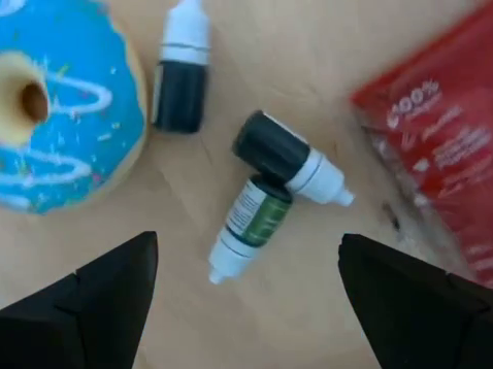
If the doughnut at (22, 101) were turned to face away from the red packet at (460, 134), which way would it face in the image, right or left?
Answer: left
To line the red packet at (460, 134) up vertically with the doughnut at (22, 101) in the picture, must the red packet at (460, 134) slide to the left?
Answer: yes
